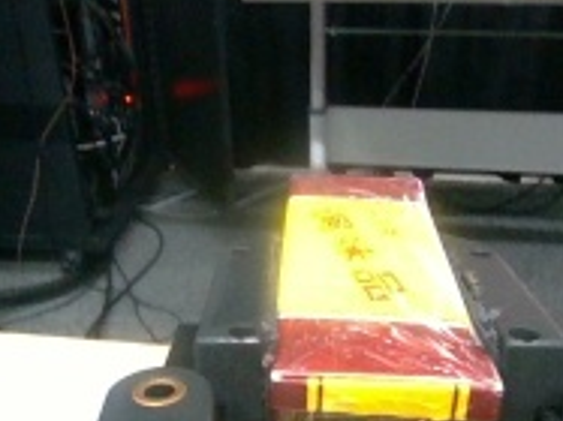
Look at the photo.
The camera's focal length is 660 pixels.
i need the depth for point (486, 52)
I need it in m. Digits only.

1.76

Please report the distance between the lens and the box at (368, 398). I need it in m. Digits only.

0.07

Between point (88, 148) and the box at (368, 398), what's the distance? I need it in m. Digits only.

1.76

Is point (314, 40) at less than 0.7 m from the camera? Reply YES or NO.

NO

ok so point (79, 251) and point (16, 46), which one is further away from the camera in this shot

point (79, 251)

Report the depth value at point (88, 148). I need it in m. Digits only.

1.74

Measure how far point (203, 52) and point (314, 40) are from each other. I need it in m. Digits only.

0.46

